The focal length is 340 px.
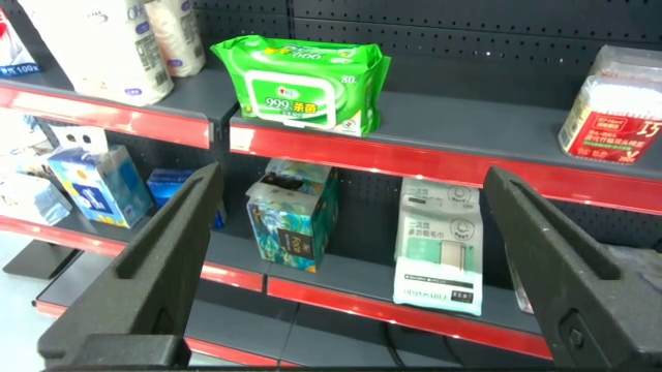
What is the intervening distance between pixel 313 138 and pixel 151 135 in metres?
0.250

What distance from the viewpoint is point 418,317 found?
680mm

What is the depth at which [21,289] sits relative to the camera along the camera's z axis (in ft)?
4.411

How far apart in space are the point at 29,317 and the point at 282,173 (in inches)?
50.16

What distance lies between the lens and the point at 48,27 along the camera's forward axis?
0.450 meters

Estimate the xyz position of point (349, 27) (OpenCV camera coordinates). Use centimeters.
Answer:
(3.2, -30.4, 63.3)

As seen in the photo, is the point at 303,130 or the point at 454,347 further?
the point at 454,347

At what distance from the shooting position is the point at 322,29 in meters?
0.646

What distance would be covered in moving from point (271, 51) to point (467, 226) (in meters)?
0.528

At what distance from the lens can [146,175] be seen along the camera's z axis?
2.973ft

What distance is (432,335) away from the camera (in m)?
0.990

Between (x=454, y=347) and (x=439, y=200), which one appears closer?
(x=439, y=200)

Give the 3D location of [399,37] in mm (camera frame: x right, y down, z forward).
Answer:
(124, -281, 625)

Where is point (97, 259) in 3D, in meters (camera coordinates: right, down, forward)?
(-0.848, 0.249, 1.231)

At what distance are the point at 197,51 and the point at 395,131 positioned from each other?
14.16 inches

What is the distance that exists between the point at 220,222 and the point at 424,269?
49.0cm

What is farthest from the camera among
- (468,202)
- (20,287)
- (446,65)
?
(20,287)

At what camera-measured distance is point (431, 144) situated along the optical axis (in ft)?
1.414

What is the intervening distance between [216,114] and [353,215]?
48.1cm

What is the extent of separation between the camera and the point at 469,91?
543 mm

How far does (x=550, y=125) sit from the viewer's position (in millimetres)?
472

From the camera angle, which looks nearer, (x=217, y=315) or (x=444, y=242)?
(x=444, y=242)

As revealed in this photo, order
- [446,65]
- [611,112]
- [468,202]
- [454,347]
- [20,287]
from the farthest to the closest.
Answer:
1. [20,287]
2. [454,347]
3. [468,202]
4. [446,65]
5. [611,112]
